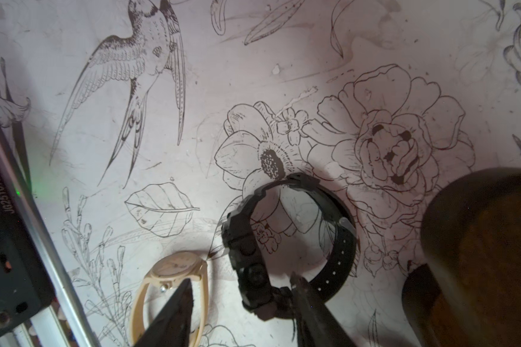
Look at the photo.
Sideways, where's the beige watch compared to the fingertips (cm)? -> Left by 4.2 centimetres.
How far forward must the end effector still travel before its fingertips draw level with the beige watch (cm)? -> Approximately 3.2 centimetres.
